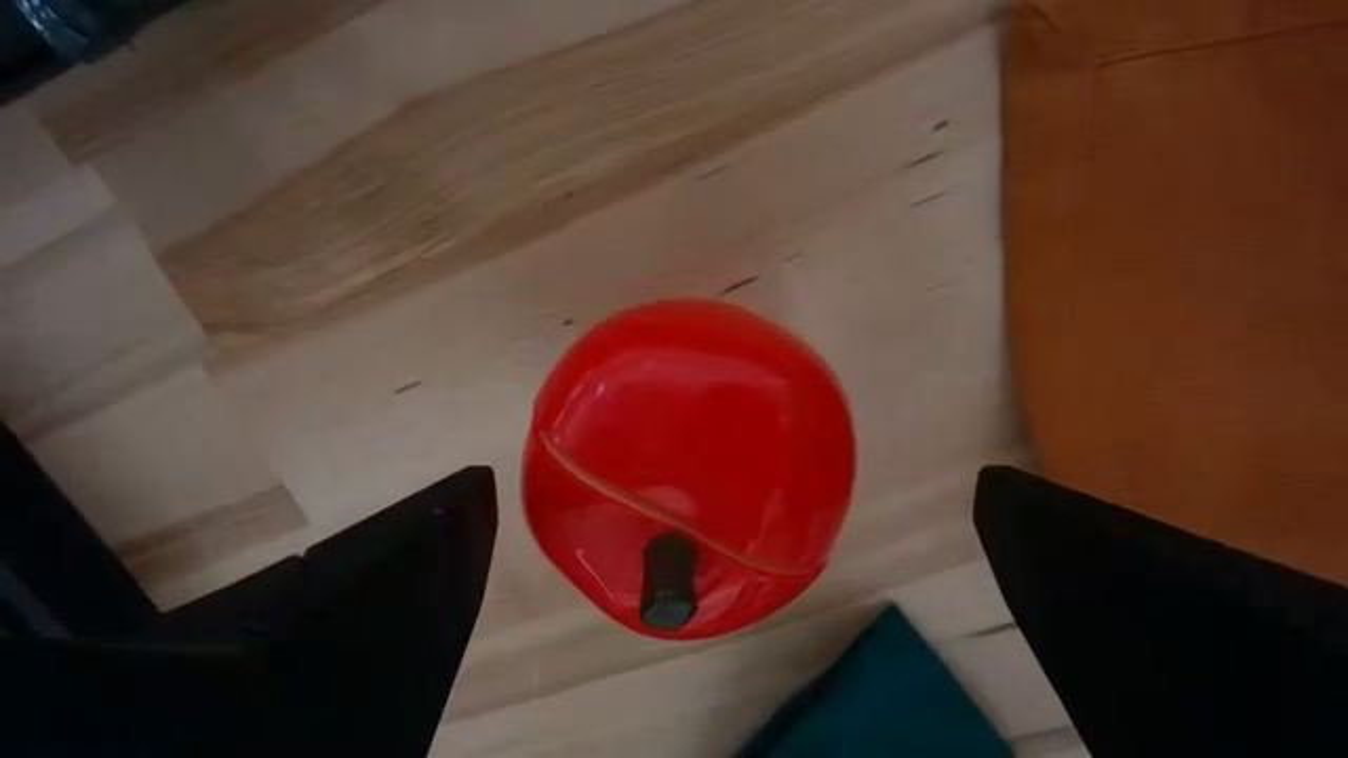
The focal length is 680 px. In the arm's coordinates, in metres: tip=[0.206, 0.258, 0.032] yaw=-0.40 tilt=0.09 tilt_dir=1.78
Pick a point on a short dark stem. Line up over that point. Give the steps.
Short dark stem: pixel (668, 580)
Going straight down, the gripper lands at: (741, 504)
Gap right in the image ≈ -0.010 m
Gap up in the image ≈ -0.002 m
Image right, in the arm's axes = (cos(yaw), sin(yaw)) = (cos(-0.40), sin(-0.40)) = (0.921, -0.389)
Image up, in the arm's axes = (-sin(yaw), cos(yaw)) = (0.389, 0.921)
Move = gap right · image right + gap up · image up = -0.010 · (0.921, -0.389) + (-0.002) · (0.389, 0.921) = (-0.010, 0.002) m
Target = tip + move = (0.206, 0.258) + (-0.010, 0.002) = (0.196, 0.260) m
Distance to move = √((-0.010)² + 0.002²) = 0.010 m
Lined up before the move (within 0.02 m)? 0.010 < 0.02, so yes
